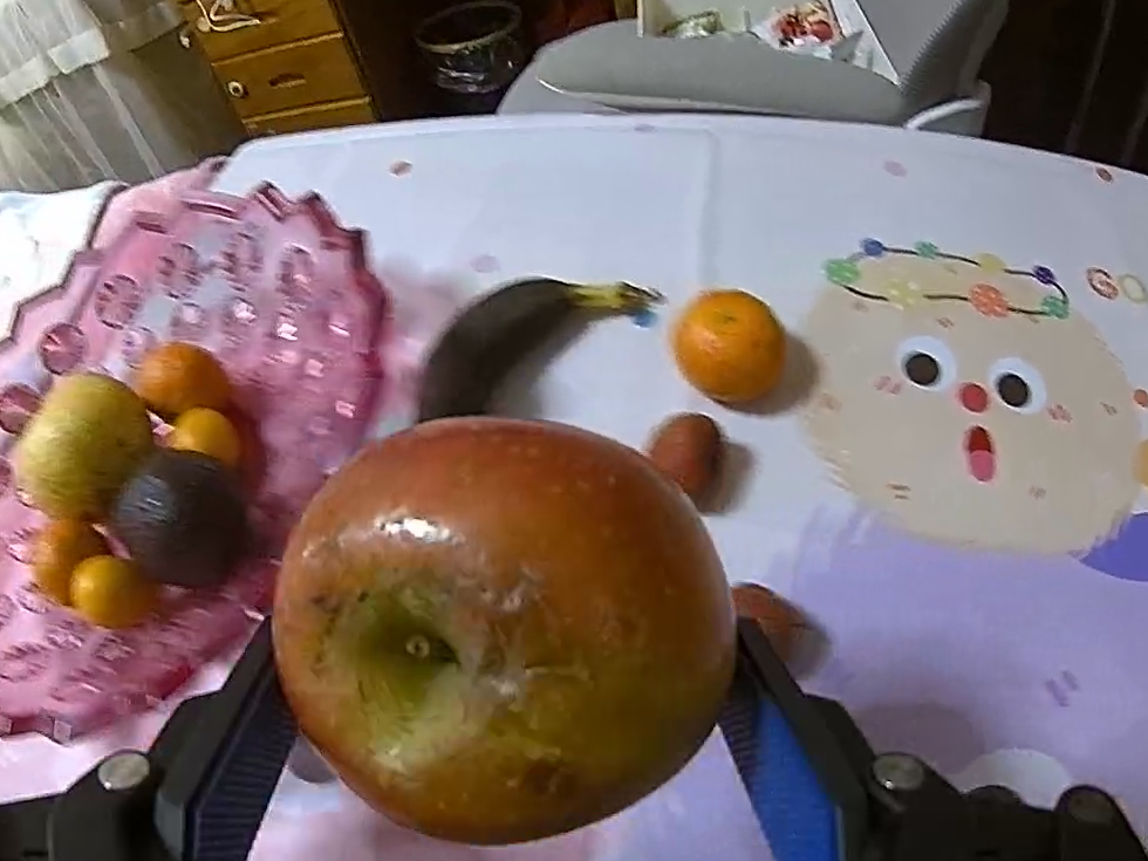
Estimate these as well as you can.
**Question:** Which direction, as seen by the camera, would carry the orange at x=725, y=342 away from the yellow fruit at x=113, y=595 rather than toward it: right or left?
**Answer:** right

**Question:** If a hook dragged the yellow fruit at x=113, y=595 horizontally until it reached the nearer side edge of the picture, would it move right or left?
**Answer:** left

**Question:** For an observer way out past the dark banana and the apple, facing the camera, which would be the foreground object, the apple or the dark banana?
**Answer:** the dark banana

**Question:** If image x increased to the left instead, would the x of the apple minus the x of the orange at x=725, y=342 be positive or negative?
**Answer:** positive

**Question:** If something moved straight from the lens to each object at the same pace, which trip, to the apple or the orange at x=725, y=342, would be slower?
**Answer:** the orange

